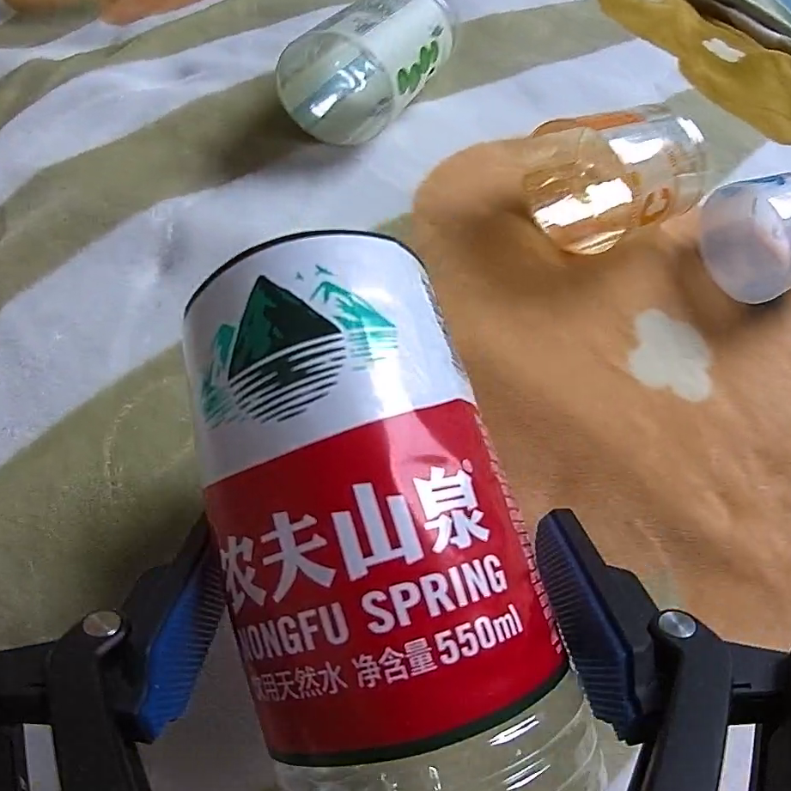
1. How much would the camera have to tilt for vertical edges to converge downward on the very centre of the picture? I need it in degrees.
26
